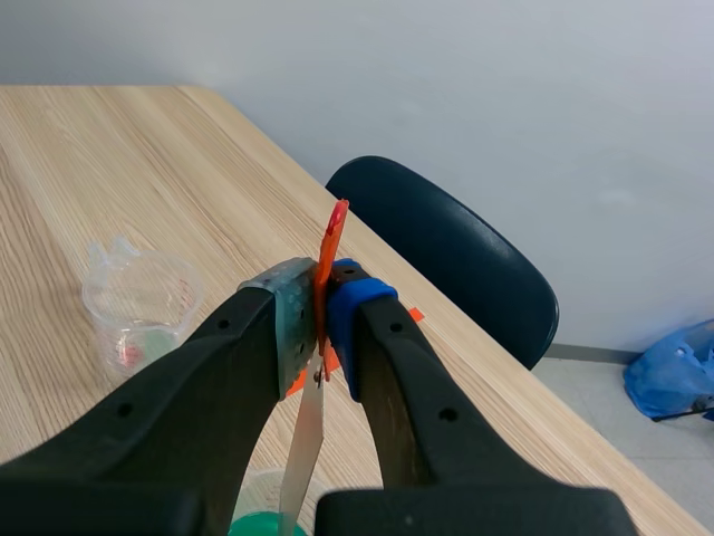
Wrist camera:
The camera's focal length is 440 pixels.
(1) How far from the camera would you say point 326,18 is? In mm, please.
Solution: About 826 millimeters.
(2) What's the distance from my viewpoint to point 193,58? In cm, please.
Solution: About 84.3 centimeters.
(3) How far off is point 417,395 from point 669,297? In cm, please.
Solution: About 186.2 centimeters.
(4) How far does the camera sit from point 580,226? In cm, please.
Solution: About 128.2 centimeters.
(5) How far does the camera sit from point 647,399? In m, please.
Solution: About 1.705 meters.
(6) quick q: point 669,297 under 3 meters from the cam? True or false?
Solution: True.
